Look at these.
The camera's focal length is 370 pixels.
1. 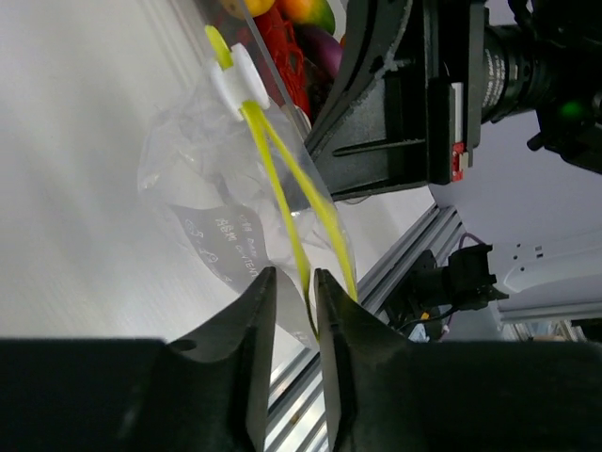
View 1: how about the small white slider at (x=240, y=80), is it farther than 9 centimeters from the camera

yes

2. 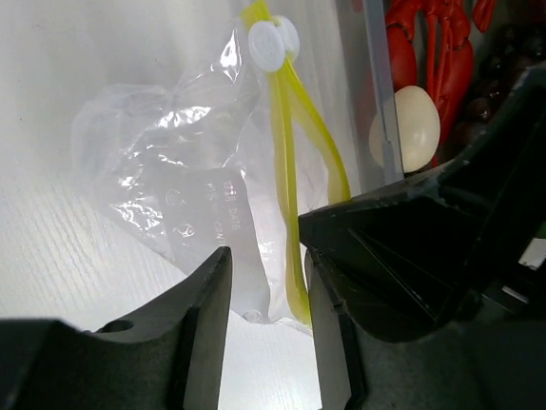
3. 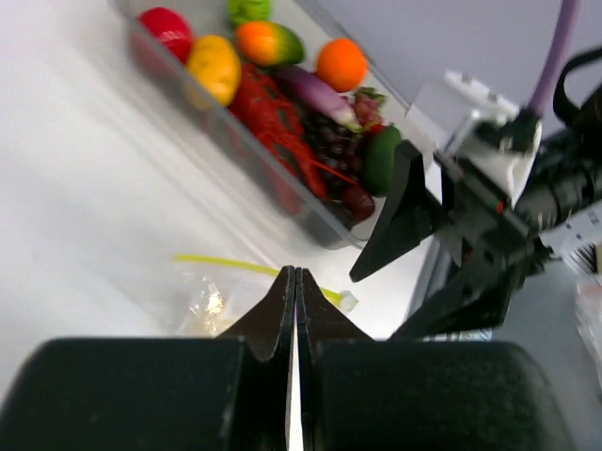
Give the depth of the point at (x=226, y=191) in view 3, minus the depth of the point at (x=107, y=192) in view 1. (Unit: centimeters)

13.3 centimeters

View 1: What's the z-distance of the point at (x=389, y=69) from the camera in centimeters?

17.4 centimeters

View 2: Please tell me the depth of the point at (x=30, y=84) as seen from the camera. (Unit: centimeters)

23.3 centimeters

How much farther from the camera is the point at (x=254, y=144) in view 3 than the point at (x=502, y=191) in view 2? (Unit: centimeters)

31.4 centimeters

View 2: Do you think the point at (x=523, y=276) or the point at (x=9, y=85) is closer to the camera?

the point at (x=523, y=276)

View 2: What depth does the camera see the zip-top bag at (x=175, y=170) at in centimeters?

26.0 centimeters

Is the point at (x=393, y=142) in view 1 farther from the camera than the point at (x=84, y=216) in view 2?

no

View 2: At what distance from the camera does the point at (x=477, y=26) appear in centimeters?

29.5 centimeters

